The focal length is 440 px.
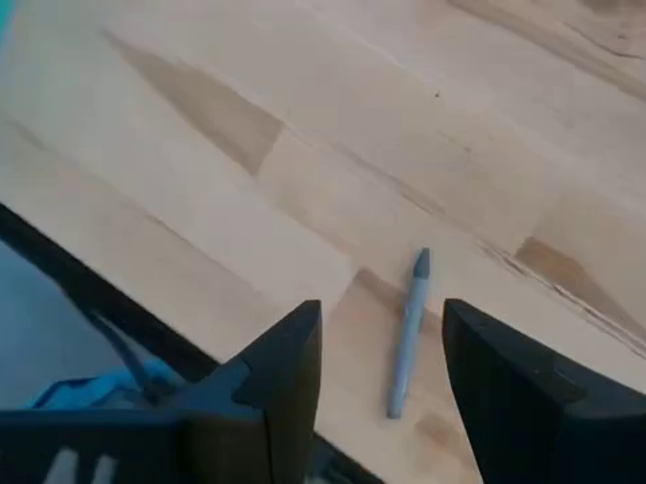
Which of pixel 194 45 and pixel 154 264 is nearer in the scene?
pixel 194 45

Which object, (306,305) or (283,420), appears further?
(306,305)

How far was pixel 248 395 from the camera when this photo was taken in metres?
0.062

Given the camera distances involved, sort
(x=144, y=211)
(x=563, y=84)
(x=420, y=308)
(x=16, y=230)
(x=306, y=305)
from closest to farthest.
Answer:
(x=306, y=305) < (x=563, y=84) < (x=420, y=308) < (x=144, y=211) < (x=16, y=230)

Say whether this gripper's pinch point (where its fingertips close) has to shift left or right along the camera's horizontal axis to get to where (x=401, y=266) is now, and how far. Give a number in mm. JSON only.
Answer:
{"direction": "right", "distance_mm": 22}

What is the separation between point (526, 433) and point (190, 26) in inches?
9.05

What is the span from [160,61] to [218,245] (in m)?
0.100

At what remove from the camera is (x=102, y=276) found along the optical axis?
26.1 cm

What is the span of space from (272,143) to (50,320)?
0.606ft

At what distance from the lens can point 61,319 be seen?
27.6 centimetres

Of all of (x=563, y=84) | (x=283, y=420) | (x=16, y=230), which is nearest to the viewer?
(x=283, y=420)

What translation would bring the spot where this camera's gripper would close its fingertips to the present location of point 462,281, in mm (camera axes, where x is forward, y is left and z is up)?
(93, -49, 0)

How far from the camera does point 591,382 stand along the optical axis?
6.3 cm

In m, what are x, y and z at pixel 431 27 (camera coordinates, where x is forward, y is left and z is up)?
(0.189, -0.048, 0.094)

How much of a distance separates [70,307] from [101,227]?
0.057m

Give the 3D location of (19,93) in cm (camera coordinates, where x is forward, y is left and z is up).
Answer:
(25.8, 17.4, 8.5)

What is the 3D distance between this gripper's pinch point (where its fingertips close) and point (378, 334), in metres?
0.113

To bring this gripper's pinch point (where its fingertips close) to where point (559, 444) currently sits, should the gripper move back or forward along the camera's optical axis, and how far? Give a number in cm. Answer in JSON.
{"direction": "back", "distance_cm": 5.1}

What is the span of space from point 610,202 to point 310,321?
0.157m

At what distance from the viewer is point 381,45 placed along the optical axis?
0.644 feet

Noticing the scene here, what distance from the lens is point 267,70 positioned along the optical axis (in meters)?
0.214

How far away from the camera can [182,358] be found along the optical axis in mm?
254

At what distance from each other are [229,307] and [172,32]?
0.475 ft

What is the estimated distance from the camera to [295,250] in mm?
224

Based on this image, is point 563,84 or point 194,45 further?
point 194,45

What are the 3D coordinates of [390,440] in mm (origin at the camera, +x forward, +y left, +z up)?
(224, -35, -103)

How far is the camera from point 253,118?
220mm
